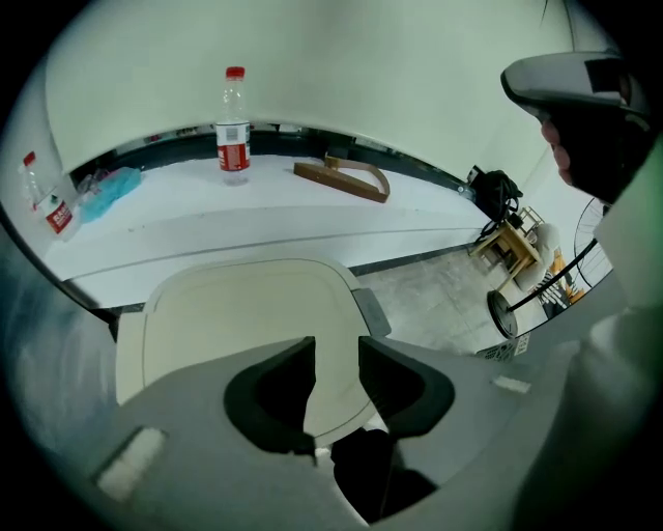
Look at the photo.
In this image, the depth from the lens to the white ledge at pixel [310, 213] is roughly 314 mm.
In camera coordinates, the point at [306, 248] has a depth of 397 mm.
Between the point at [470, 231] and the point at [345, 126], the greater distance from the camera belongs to the point at [470, 231].
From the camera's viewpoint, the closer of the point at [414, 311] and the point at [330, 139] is the point at [330, 139].
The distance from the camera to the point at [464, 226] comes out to 681 mm.
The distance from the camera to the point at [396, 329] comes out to 585 mm.
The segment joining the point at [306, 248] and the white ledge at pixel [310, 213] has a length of 108 mm.
